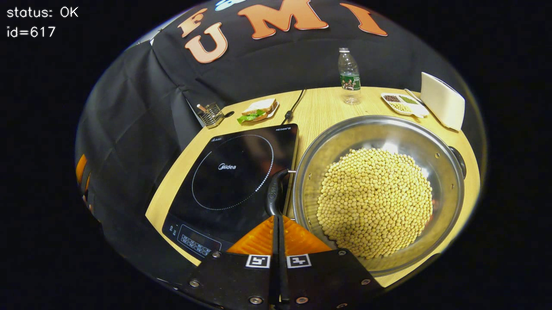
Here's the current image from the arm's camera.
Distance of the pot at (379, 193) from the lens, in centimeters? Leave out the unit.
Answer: 16.1
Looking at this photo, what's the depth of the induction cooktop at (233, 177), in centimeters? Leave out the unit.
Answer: 23.1
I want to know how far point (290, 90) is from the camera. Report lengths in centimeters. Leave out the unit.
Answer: 63.8
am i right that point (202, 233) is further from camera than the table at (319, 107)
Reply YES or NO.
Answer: NO
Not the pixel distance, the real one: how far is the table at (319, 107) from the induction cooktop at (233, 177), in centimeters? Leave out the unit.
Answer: 35.2
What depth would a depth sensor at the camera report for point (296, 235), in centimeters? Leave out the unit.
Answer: 9.5
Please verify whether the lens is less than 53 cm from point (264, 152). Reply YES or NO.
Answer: YES
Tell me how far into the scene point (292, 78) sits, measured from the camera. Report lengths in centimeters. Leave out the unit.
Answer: 57.2
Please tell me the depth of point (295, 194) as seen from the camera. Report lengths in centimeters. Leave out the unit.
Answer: 16.4
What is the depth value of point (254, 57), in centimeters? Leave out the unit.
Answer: 50.3
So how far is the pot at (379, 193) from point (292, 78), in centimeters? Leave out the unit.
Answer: 65.8
